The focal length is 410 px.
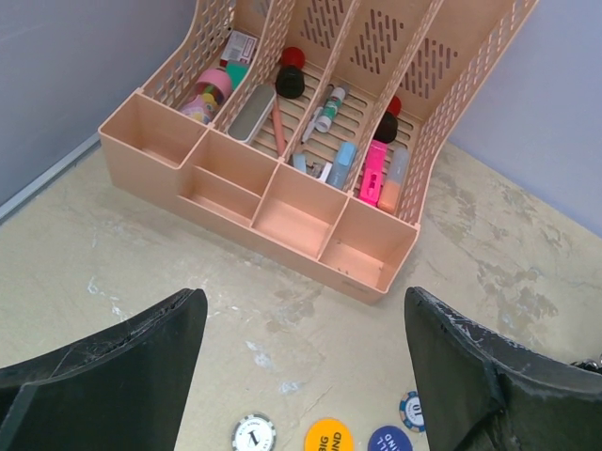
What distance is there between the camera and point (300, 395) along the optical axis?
39.8cm

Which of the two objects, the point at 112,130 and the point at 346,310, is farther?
the point at 346,310

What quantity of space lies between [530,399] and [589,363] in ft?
1.718

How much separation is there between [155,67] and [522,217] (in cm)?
57.9

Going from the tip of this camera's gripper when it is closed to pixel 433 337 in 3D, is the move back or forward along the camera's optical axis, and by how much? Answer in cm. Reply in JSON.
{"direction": "back", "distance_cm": 3.9}

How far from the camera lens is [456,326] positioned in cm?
10.0

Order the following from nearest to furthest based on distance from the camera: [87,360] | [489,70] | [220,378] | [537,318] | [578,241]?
[87,360]
[220,378]
[489,70]
[537,318]
[578,241]

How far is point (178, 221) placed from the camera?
0.456 metres

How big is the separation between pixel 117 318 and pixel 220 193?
0.528 feet

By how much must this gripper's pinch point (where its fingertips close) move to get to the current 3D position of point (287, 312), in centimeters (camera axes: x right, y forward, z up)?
(-1.5, 28.8, -6.7)

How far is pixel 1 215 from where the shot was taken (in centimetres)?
42.6

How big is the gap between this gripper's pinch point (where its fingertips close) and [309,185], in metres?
0.287

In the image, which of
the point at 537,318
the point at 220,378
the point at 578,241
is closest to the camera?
the point at 220,378

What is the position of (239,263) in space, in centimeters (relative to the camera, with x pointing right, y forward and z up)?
(-6.7, 44.9, -4.2)

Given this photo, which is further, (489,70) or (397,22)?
(397,22)

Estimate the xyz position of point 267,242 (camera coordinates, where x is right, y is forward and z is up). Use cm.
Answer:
(-3.5, 43.5, -1.9)

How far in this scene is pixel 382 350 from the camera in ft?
1.443

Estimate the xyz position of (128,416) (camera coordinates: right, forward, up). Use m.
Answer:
(-0.038, 0.092, -0.043)

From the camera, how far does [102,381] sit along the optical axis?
3.17 inches

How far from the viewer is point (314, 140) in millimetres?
555

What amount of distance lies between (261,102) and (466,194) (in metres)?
0.323

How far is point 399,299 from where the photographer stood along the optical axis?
1.562 feet

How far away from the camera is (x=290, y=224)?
1.508ft

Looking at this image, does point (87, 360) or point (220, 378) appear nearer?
point (87, 360)

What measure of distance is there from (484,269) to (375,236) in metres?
0.186

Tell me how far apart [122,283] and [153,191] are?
0.325 feet

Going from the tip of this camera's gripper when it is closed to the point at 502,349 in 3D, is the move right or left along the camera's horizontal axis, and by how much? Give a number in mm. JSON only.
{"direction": "right", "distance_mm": 43}
